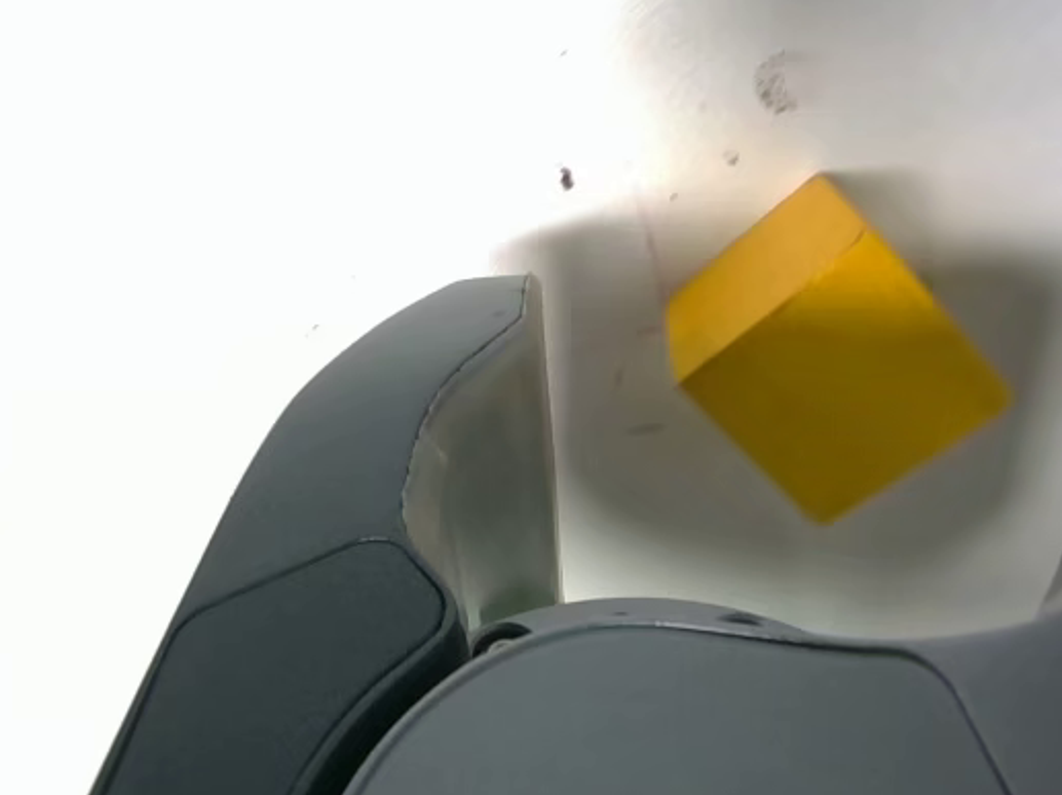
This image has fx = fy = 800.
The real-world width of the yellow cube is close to 2.1 in.
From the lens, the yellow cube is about 5.1 in away.
